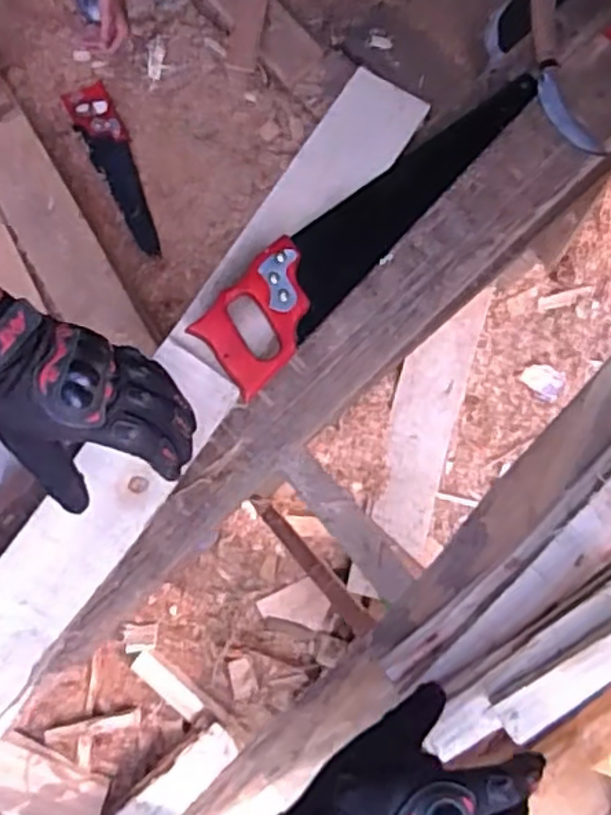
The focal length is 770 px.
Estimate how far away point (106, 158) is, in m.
1.484
